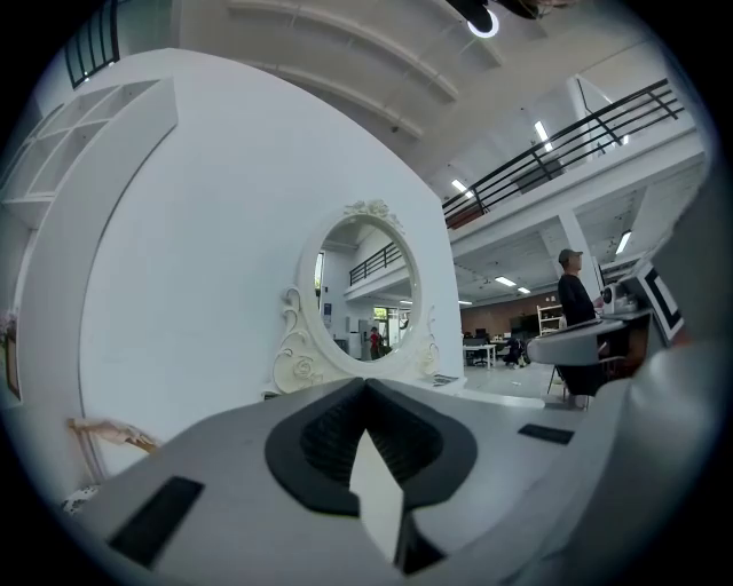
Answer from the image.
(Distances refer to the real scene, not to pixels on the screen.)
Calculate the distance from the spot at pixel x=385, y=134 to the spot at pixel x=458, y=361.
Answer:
Roughly 539.4 centimeters
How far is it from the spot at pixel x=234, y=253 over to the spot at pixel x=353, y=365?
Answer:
Roughly 50.3 centimeters
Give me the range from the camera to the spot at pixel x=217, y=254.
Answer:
Roughly 41.5 centimeters
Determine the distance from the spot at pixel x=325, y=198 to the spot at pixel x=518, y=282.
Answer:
Roughly 688.1 centimeters
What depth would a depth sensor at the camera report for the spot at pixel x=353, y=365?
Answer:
Roughly 50.9 centimeters
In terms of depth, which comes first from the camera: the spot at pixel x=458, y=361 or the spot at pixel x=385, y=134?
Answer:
The spot at pixel x=458, y=361
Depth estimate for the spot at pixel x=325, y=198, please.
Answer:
Roughly 63.9 centimeters
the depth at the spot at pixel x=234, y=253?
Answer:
Roughly 44.2 centimeters
